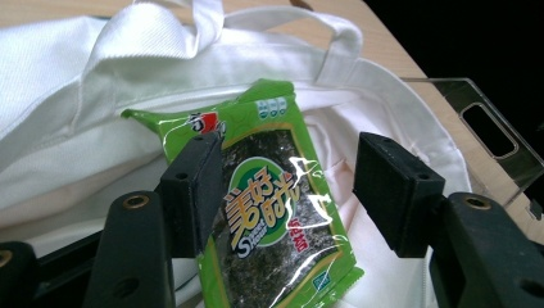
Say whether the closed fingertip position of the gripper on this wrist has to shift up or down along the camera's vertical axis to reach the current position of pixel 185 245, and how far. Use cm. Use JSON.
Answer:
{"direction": "down", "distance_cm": 1.9}

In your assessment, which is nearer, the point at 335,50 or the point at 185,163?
the point at 185,163

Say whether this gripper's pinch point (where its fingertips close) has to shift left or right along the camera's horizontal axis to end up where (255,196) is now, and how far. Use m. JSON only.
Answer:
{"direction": "left", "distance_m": 0.019}

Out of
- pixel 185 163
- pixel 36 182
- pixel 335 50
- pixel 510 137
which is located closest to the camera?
pixel 185 163

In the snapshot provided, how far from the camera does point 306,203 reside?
0.585 ft

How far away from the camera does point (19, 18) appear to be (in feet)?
0.70

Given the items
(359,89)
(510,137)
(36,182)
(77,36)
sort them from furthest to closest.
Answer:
(510,137)
(359,89)
(77,36)
(36,182)

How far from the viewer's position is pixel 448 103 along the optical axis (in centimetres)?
45.4

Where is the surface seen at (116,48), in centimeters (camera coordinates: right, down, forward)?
(-5.9, -4.0, 10.5)

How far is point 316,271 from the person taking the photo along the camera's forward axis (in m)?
0.17

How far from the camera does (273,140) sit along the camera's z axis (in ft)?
0.57

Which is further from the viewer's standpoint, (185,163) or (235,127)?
(235,127)

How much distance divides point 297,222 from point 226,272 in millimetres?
54

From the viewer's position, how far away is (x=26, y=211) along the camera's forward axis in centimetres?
13.1

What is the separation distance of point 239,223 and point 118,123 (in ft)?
0.26

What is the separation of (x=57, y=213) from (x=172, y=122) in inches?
3.31

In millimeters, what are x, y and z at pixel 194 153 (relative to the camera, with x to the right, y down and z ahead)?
(-24, 0, 88)

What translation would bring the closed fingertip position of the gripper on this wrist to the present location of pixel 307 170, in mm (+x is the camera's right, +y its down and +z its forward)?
(14, 3, 73)

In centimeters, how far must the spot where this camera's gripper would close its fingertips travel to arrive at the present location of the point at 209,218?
4.1

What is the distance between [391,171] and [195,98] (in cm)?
12.4

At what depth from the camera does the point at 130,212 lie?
67mm

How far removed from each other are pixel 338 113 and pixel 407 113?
54 millimetres

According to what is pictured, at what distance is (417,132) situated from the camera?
0.22m

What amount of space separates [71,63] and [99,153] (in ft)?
0.14

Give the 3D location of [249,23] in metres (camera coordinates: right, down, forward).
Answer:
(-0.017, -0.096, 0.204)

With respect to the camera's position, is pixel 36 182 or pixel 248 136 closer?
pixel 36 182

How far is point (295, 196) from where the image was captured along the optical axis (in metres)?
0.18
